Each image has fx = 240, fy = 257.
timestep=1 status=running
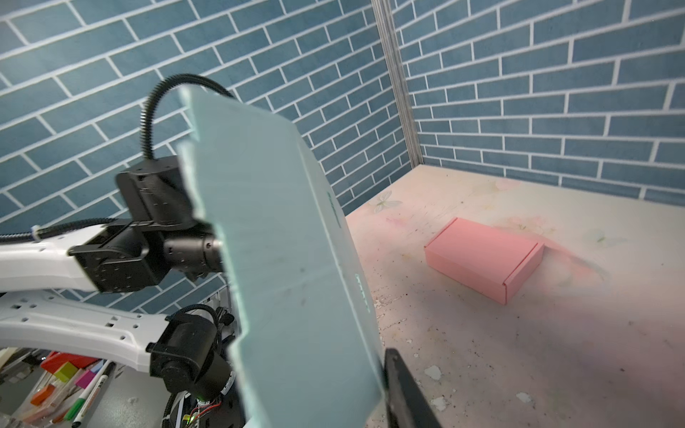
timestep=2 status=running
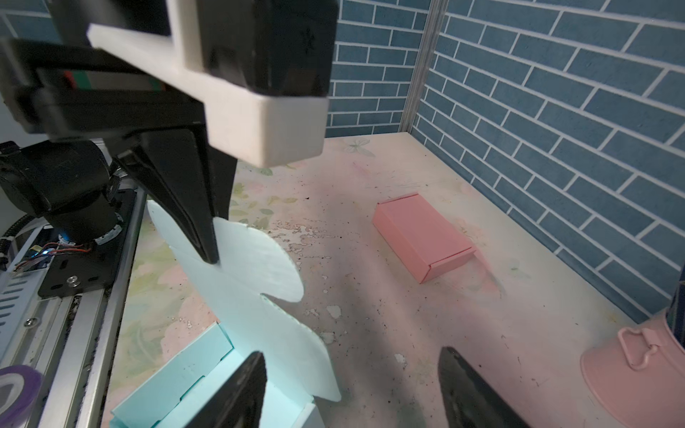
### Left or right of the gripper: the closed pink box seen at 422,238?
right

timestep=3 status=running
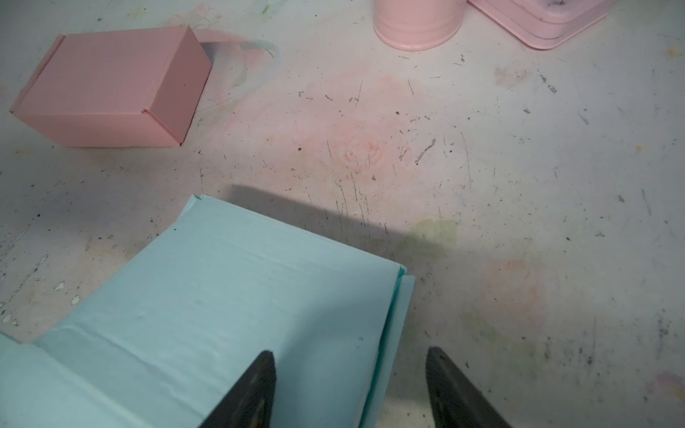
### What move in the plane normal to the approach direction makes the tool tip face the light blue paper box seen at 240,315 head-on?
4.9 cm left / 0.0 cm up

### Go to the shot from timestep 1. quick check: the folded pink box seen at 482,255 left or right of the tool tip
right

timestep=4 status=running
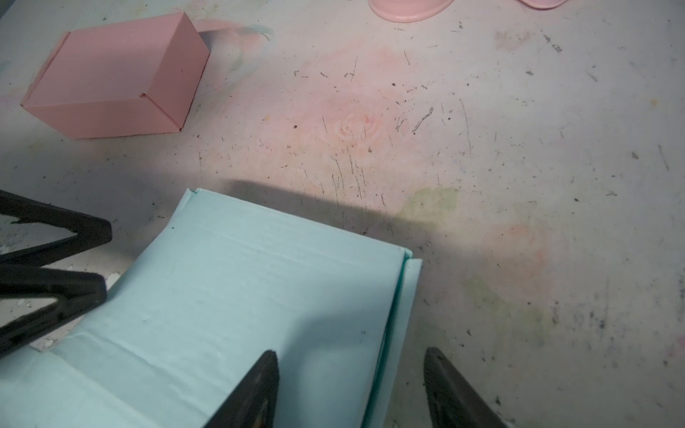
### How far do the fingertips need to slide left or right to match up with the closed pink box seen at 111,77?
21.9 cm left

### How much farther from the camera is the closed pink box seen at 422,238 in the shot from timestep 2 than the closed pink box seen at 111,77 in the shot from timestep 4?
17.9 cm

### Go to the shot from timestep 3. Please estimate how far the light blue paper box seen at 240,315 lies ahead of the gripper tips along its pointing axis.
roughly 2.3 cm

